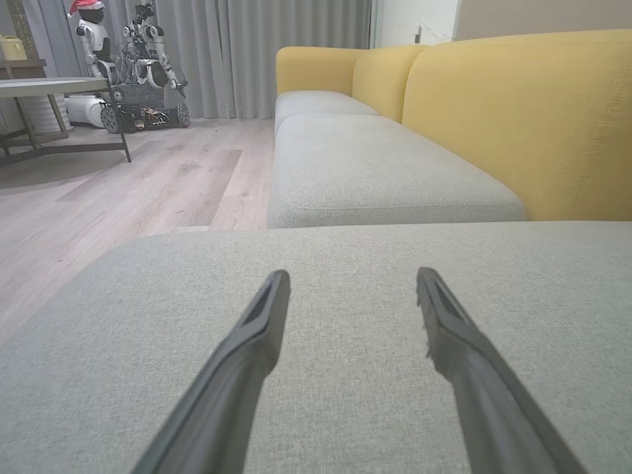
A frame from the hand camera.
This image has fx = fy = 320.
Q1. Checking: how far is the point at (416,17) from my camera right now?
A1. 210 centimeters

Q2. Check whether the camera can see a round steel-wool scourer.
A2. no

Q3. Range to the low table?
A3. 158 centimeters

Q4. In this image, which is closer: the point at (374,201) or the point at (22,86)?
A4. the point at (374,201)

